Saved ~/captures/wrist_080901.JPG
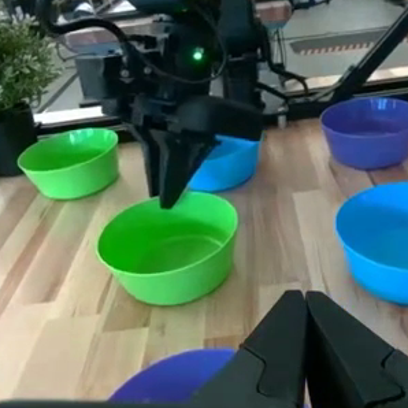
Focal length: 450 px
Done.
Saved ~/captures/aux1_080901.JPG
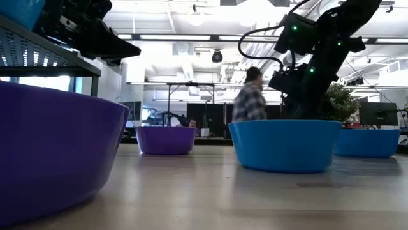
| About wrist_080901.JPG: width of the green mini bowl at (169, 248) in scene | 4.6 inches |
